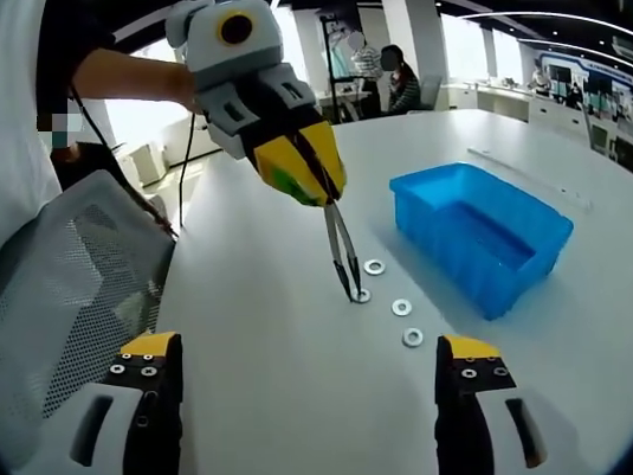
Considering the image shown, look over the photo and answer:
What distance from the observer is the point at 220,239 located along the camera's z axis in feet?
1.001

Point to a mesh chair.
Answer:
(62,293)

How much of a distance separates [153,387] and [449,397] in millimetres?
101

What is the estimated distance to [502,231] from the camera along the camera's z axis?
220mm

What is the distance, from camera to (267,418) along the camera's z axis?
0.407 ft

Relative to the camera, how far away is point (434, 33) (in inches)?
111.00

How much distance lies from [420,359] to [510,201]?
0.191 meters

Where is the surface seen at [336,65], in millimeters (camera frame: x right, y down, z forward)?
(165, -1340, 1623)

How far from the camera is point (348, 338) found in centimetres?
16.8

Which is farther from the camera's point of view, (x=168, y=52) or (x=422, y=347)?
(x=168, y=52)

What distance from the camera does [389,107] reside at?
79.21 inches

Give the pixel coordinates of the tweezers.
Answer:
(335,248)

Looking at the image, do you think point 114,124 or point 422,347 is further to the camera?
point 114,124

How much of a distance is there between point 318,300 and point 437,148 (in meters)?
0.435

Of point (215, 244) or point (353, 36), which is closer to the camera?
point (215, 244)

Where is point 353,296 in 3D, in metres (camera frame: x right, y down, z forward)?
(0.030, 0.048, 0.198)

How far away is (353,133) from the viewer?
64.8 cm

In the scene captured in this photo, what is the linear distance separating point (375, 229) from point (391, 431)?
20.5 centimetres

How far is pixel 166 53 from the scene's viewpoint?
9.280 feet
